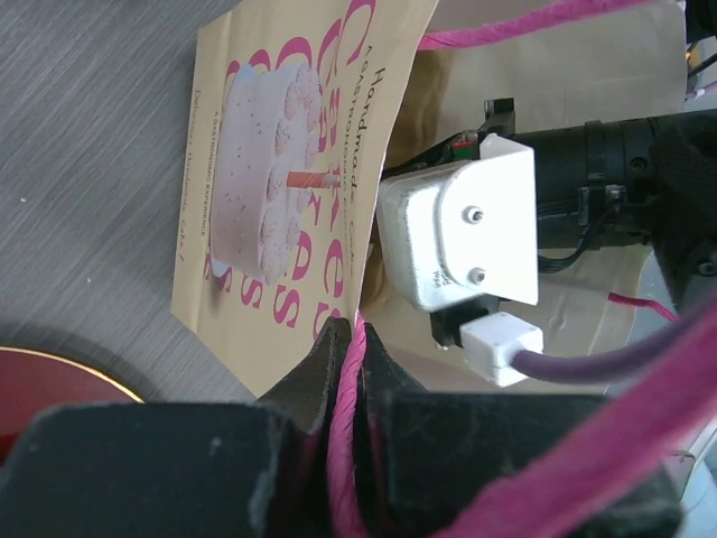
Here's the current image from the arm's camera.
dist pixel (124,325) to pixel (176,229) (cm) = 9
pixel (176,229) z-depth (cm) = 36
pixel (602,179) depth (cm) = 18
